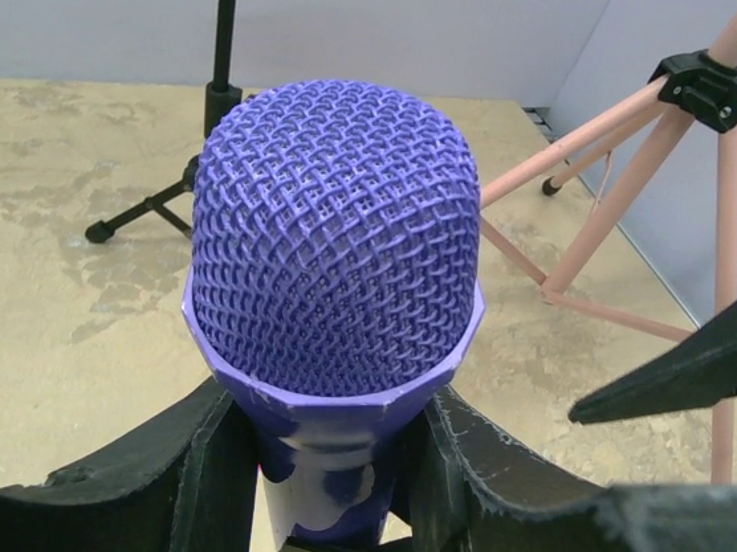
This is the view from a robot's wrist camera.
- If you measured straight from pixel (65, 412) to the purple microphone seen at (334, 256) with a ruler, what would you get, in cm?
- Around 36.6 centimetres, point to point.
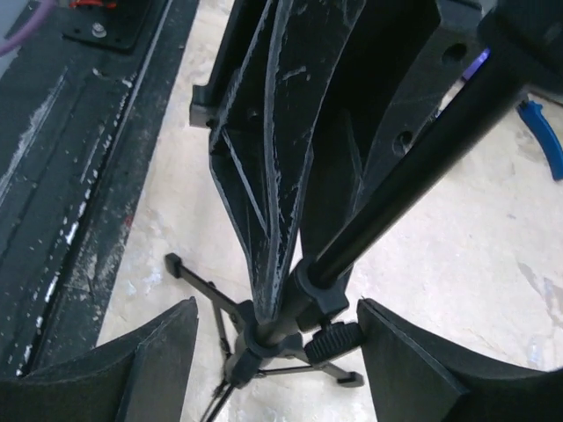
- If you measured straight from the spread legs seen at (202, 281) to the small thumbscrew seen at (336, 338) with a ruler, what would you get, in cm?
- Around 17.9 centimetres, point to point.
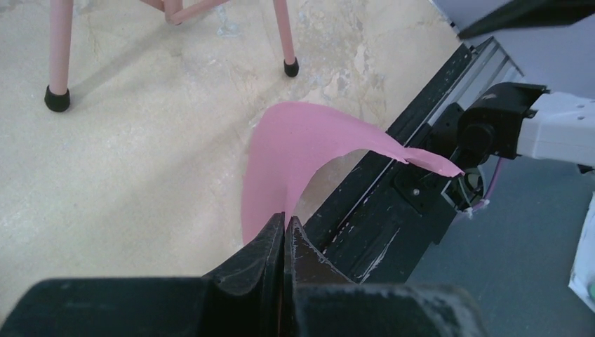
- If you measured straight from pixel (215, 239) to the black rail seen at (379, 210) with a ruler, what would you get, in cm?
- Around 21.4 centimetres, point to point.
